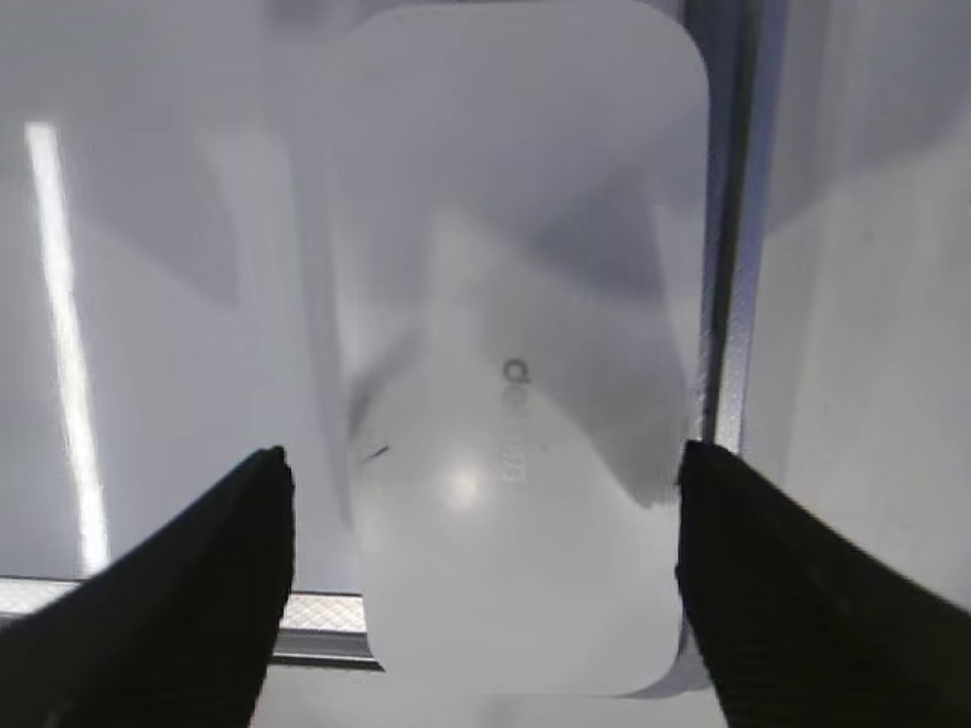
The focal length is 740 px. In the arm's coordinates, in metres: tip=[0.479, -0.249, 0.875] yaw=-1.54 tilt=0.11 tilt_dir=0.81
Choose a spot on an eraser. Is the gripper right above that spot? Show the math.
Eraser: at (516, 335)
Going straight down, the gripper lands at: (487, 438)
Error right in the picture ≈ 0.006 m
Error up in the picture ≈ 0.020 m
Picture right, in the arm's axes = (cos(yaw), sin(yaw)) = (cos(-1.54), sin(-1.54)) = (0.031, -1.000)
Picture up, in the arm's axes = (-sin(yaw), cos(yaw)) = (1.000, 0.031)
Move = error right × picture right + error up × picture up = 0.006 × (0.031, -1.000) + 0.020 × (1.000, 0.031) = (0.020, -0.005) m
New position = tip + move = (0.479, -0.249) + (0.020, -0.005) = (0.499, -0.254) m
Distance to move = √(0.020² + (-0.005)²) = 0.021 m
Lined up (within 0.02 m)? 0.021 ≥ 0.02, so no
